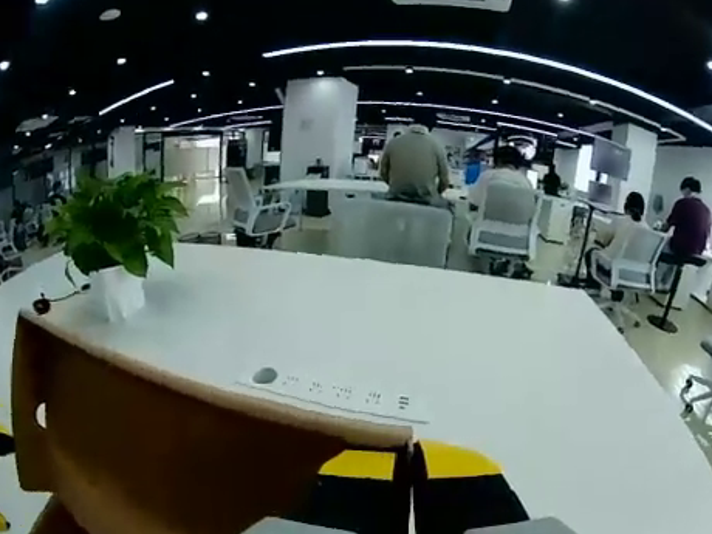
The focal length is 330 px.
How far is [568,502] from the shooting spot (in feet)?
0.749

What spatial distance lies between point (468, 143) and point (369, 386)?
584.1cm

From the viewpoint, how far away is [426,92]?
570.3 centimetres

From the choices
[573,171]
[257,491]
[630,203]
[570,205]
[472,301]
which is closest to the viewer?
[257,491]

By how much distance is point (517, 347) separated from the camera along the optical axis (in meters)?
0.544

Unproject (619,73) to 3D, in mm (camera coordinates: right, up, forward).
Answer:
(3241, 2671, 2611)

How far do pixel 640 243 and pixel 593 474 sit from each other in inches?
100.37

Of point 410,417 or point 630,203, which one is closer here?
point 410,417

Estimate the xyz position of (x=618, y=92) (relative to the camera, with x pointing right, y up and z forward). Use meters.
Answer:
(3.925, 2.927, 3.317)

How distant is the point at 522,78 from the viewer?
4009mm

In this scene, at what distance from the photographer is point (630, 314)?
2291mm

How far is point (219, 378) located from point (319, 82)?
5.542 m

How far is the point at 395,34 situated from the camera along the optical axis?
3.210 meters

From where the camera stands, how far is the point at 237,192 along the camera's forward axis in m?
2.610

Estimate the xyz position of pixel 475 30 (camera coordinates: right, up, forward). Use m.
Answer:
(1.246, 2.785, 2.846)

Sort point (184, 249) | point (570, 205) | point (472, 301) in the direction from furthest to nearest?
point (570, 205)
point (184, 249)
point (472, 301)

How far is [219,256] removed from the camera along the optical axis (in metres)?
1.041

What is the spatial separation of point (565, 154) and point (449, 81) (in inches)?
105.37

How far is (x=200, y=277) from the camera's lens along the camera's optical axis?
2.810 feet

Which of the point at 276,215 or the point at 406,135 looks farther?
the point at 276,215

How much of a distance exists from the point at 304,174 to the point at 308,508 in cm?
568.1

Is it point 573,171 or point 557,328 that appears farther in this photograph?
point 573,171

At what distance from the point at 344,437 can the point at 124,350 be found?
61.5 cm
